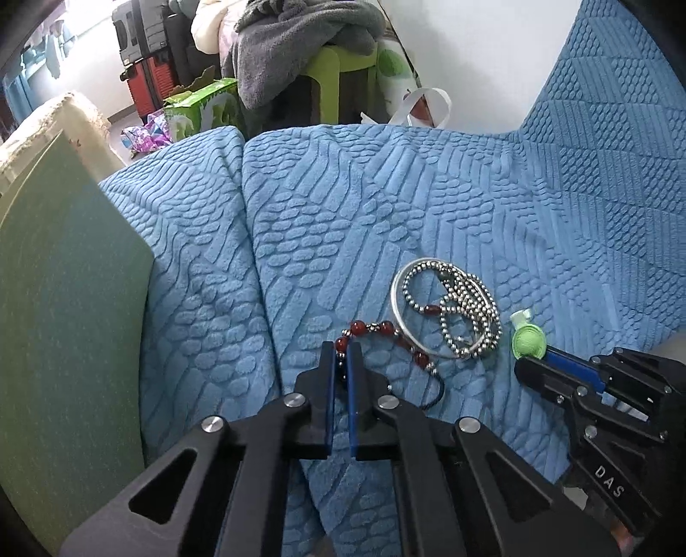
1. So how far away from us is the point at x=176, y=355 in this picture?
Approximately 12 cm
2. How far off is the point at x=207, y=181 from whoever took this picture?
Approximately 18 cm
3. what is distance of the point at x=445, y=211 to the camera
Approximately 19 cm
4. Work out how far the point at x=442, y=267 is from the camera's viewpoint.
Approximately 16 cm
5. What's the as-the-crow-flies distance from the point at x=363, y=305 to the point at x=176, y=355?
Approximately 11 cm
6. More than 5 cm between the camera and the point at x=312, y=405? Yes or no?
Yes
